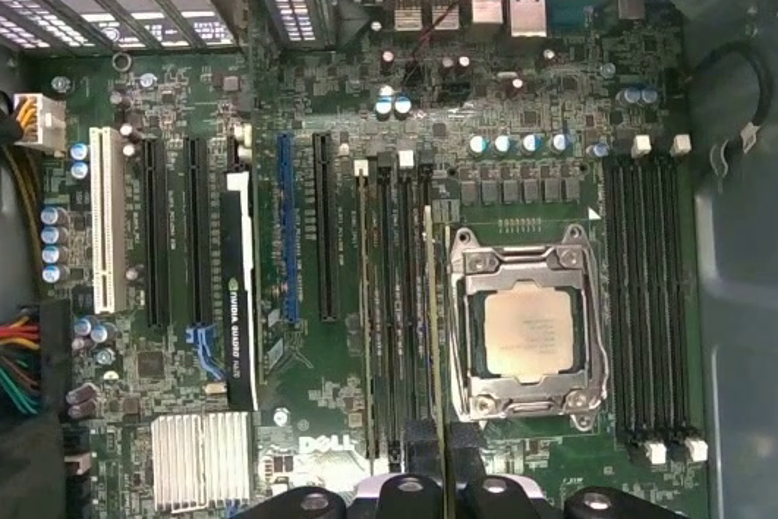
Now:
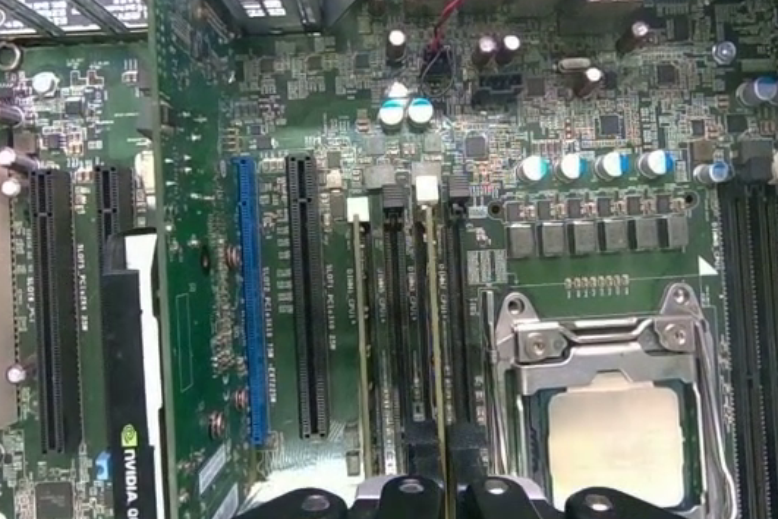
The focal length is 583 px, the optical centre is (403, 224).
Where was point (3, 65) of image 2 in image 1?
[119, 68]
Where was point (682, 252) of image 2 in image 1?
[577, 204]
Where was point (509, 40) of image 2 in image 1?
[462, 59]
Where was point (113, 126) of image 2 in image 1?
[194, 111]
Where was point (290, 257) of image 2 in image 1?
[315, 201]
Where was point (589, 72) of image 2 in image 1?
[514, 82]
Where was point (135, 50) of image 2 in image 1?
[208, 60]
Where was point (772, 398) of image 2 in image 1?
[635, 301]
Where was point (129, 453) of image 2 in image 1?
[233, 294]
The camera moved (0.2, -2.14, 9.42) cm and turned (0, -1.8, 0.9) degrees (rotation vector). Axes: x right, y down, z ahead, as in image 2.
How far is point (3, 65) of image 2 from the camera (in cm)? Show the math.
Same point in image 1: (119, 68)
Lens distortion: small
Corrected for the turn = (119, 68) rotated by (0, 1.8, -0.9) degrees = (139, 75)
Disparity in x = 139 - 3 = 136 px
Pixels from centre = 139 - 403 = -264 px
Depth = (focal length * move right - pixels from centre * move ahead) / disparity = (583 * 0.2 - (-264) * 9.42) / 136 = (116.6 - (-2486.88)) / 136 = 2603.48 / 136 = 19.1 cm
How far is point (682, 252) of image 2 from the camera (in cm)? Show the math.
Same point in image 1: (577, 204)
Lens distortion: small
Corrected for the turn = (577, 204) rotated by (0, 1.8, -0.9) degrees = (597, 201)
Disparity in x = 597 - 682 = -85 px
Pixels from centre = 597 - 403 = 194 px
Depth = (focal length * move right - pixels from centre * move ahead) / disparity = (583 * 0.2 - 194 * 9.42) / (-85) = (116.6 - 1827.48) / (-85) = -1710.88 / (-85) = 20.1 cm
